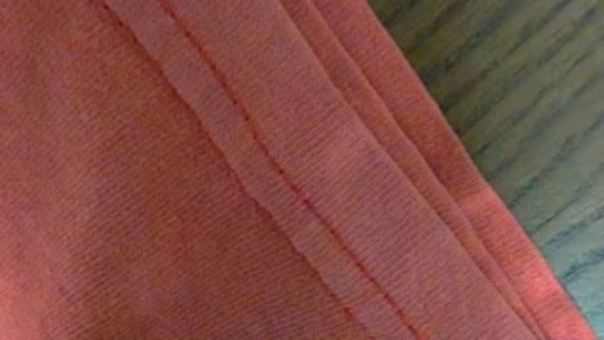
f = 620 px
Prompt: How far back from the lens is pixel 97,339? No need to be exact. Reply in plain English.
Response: From the lens, pixel 97,339 is about 91 millimetres away.

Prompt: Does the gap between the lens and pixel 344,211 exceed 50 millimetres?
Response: Yep.

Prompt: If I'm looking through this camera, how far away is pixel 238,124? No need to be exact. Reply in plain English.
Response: Looking through the camera, pixel 238,124 is about 86 millimetres away.

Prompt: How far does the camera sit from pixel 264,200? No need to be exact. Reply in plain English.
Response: Relative to the camera, pixel 264,200 sits at a depth of 88 millimetres.

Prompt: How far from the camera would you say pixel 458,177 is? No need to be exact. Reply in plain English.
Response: Along the camera's viewing axis, pixel 458,177 is 86 millimetres out.

